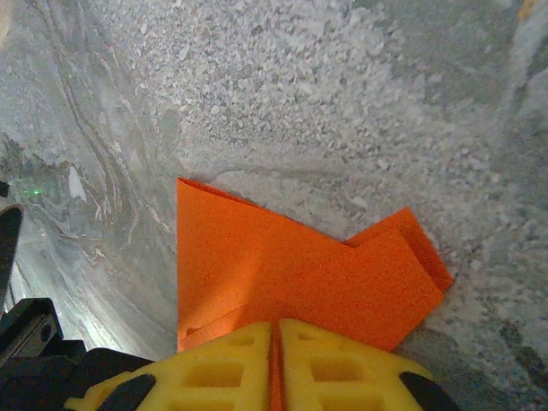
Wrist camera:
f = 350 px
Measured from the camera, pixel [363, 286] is 0.073 m away.
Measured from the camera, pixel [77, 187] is 0.179 m away.
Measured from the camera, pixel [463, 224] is 0.059 m away.
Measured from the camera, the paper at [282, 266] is 0.089 m away.
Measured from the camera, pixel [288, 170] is 0.083 m away.
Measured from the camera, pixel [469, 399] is 0.065 m away.
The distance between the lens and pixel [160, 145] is 0.118 m.
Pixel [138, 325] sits 0.161 m from the camera.
